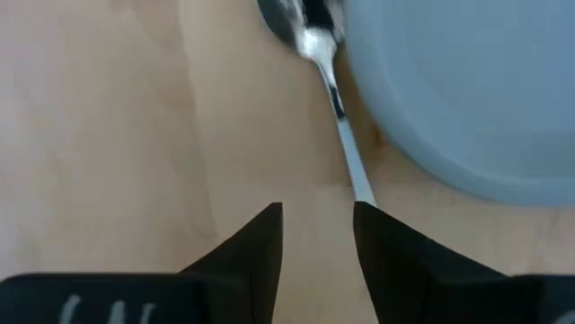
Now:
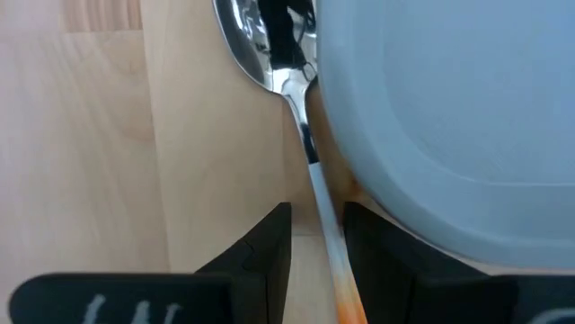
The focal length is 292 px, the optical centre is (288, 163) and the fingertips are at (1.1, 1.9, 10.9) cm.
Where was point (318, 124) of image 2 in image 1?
[346, 86]
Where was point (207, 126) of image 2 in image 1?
[241, 89]
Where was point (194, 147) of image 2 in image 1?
[230, 109]
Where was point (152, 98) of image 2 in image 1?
[189, 65]
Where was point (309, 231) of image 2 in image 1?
[339, 183]
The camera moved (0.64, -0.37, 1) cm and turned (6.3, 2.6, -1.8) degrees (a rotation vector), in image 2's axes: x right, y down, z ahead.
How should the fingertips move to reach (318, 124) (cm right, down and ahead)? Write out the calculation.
Match in image 1: (346, 86)
Lens distortion: small
Without the rotation = (346, 86) rotated by (-6.3, -2.6, 1.8) degrees = (333, 122)
Shift in x = 333 - 318 = 15 px
Pixels from centre = 333 - 288 = 45 px
Depth = (focal length · move right - pixels from centre · move ahead) / shift = (292 · 0.64 - 45 · 1) / 15 = (186.88 - 45) / 15 = 141.88 / 15 = 9.5 cm
Right of the camera = (x - centre x) · depth / focal length = (318 - 288) · 9.5 / 292 = 1.0 cm
Down from the camera = (y - centre y) · depth / focal length = (124 - 163) · 9.5 / 292 = -1.3 cm
From the fingertips = (right, down, depth) - fingertips = (1.0, -1.3, 9.5) - (1.1, 1.9, 10.9) = (-0.1, -3.2, -1.4) cm
Between the fingers? no
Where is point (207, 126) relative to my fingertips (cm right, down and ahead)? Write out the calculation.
Match in image 1: (241, 89)
Lens distortion: small
Without the rotation = (241, 89) rotated by (-6.3, -2.6, 1.8) degrees = (230, 120)
Shift in x = 230 - 207 = 23 px
Pixels from centre = 230 - 288 = -58 px
Depth = (focal length · move right - pixels from centre · move ahead) / shift = (292 · 0.64 - (-58) · 1) / 23 = (186.88 - (-58)) / 23 = 244.88 / 23 = 10.6 cm
Right of the camera = (x - centre x) · depth / focal length = (207 - 288) · 10.6 / 292 = -2.9 cm
Down from the camera = (y - centre y) · depth / focal length = (126 - 163) · 10.6 / 292 = -1.3 cm
From the fingertips = (right, down, depth) - fingertips = (-2.9, -1.3, 10.6) - (1.1, 1.9, 10.9) = (-4.0, -3.2, -0.3) cm
Between the fingers? no
